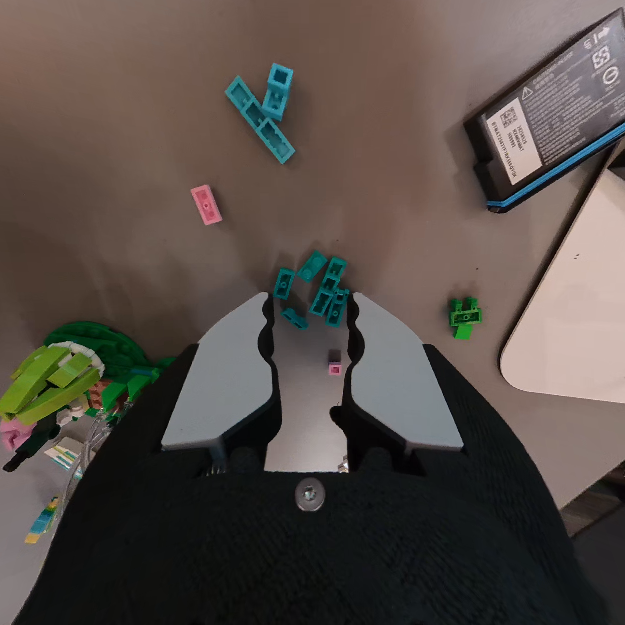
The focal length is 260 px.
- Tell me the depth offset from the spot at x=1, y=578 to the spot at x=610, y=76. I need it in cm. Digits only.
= -21.5
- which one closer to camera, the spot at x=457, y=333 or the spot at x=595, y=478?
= spot at x=457, y=333
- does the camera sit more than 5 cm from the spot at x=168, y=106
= yes
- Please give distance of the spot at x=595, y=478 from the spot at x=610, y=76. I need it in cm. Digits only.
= 27.3
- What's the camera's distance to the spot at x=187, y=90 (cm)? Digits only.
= 10.6
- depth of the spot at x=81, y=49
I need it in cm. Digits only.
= 10.1
